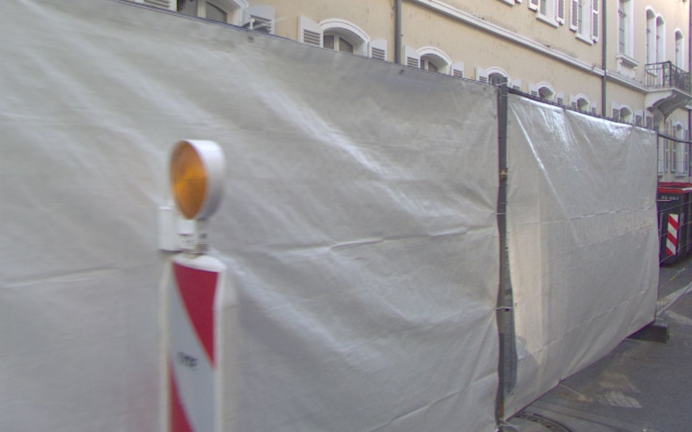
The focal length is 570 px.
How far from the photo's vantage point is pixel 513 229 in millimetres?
3277

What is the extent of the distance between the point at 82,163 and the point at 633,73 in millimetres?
23577

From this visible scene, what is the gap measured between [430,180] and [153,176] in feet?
5.05

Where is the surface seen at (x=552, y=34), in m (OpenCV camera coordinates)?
(5.59, -4.83, 16.26)

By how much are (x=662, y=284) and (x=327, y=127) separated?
833 cm

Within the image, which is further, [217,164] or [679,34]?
[679,34]

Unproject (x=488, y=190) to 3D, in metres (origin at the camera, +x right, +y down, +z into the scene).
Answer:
(0.71, -0.13, 3.03)

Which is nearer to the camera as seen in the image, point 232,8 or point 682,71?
point 232,8

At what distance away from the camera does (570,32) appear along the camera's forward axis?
56.8 ft

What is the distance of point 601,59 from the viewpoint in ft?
63.3

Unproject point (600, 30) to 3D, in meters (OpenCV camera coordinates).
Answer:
(8.02, -5.72, 19.04)

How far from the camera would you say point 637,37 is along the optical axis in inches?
870

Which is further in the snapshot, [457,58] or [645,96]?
[645,96]

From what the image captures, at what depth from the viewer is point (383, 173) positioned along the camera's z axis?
2.37m

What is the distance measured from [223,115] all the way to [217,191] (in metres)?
0.32

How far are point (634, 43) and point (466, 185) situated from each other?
22368 mm

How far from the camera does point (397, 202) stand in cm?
239

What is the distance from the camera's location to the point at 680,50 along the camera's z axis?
88.4 feet

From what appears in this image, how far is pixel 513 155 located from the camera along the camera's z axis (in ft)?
10.6

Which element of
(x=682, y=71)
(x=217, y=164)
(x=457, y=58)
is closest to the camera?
(x=217, y=164)

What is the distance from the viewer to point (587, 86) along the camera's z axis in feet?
60.0

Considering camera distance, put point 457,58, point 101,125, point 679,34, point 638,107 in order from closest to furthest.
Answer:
1. point 101,125
2. point 457,58
3. point 638,107
4. point 679,34

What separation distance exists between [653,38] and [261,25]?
2679cm
